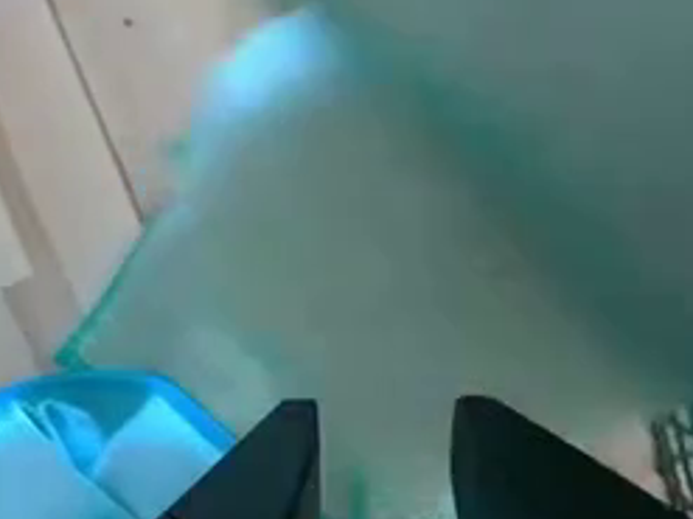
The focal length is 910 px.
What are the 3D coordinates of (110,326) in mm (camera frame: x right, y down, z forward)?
(-86, 25, 332)

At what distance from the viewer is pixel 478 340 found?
34.6 centimetres

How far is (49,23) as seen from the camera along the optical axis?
1.138ft

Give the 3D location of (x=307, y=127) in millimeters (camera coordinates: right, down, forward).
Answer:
(-15, -50, 351)

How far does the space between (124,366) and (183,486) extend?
0.056 metres

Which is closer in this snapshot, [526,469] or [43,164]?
[526,469]

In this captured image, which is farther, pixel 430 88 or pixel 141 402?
pixel 430 88

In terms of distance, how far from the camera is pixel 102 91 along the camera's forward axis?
34.6 centimetres

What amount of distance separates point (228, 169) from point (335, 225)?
1.79 inches

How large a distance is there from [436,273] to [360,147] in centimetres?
5.6

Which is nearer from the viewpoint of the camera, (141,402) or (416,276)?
(141,402)

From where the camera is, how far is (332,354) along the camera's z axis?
316mm

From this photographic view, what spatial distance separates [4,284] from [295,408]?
0.266 m

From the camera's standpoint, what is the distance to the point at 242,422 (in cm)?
29.8

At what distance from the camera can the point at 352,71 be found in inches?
13.93

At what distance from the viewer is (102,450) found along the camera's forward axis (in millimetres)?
291

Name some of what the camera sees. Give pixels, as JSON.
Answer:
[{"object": "hanging towel", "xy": [691, 130]}]

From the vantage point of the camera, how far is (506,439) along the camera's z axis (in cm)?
9.3
